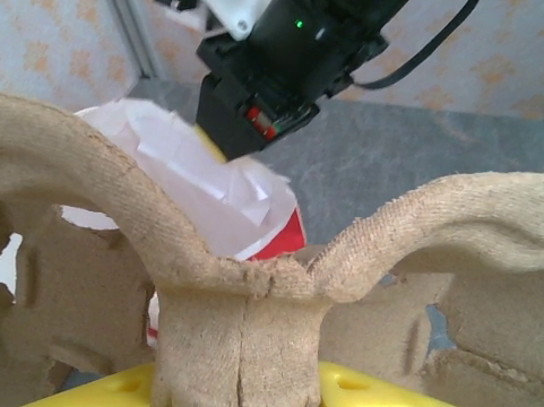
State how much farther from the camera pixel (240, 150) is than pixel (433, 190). Something like 222 mm.
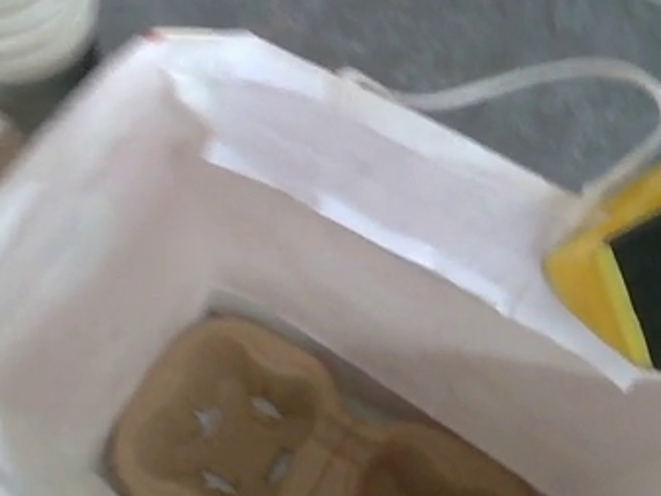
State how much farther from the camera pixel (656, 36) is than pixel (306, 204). Something like 309 mm.
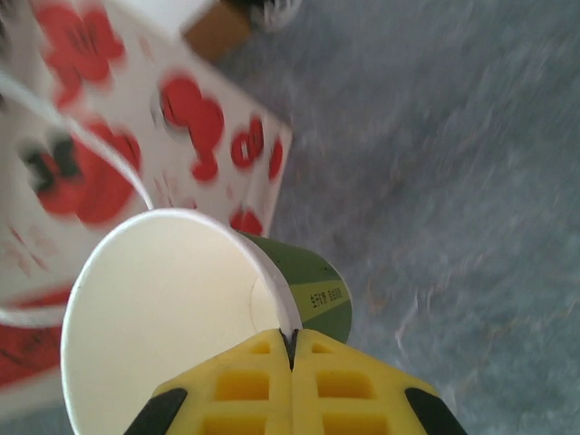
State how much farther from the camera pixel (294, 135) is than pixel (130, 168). Something like 131 mm.
